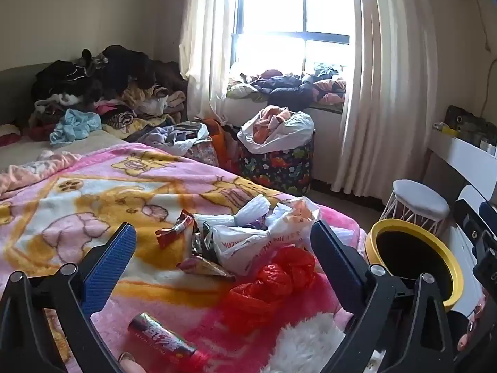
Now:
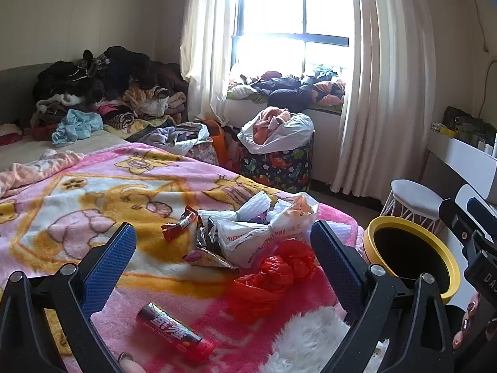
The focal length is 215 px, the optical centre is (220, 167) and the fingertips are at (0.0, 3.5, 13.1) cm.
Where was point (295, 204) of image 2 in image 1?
[294, 209]
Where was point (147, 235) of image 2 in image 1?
[141, 241]
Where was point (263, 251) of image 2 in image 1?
[261, 259]
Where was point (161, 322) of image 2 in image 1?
[153, 333]
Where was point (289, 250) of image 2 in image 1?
[288, 259]
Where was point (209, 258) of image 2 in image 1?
[204, 266]
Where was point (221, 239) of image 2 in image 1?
[217, 246]
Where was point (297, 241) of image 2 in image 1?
[296, 248]
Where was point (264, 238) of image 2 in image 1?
[262, 244]
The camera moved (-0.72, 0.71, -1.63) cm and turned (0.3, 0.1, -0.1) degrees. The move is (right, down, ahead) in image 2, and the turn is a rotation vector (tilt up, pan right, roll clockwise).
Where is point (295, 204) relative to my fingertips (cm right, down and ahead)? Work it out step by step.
In image 1: (294, 209)
Lens distortion: small
With the camera's turn undone = (294, 209) rotated by (-0.3, -0.1, 0.1) degrees = (294, 210)
Disparity in y = 210 − 204 = 6 px, too small to triangulate
Estimated depth ≈ 31.4 cm
Right of the camera ≈ 11.5 cm
Down from the camera ≈ 5.8 cm
Offset = (right, down, depth) − fingertips = (11.5, 5.8, 31.4) − (0.0, 3.5, 13.1) = (11.5, 2.3, 18.3) cm
Between the fingers? no
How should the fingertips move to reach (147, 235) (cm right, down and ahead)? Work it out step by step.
In image 1: (141, 241)
Lens distortion: too large to triangulate
Estimated depth ≈ 34.9 cm
Right of the camera ≈ -13.0 cm
Down from the camera ≈ 12.0 cm
Offset = (right, down, depth) − fingertips = (-13.0, 12.0, 34.9) − (0.0, 3.5, 13.1) = (-13.0, 8.5, 21.8) cm
Between the fingers? no
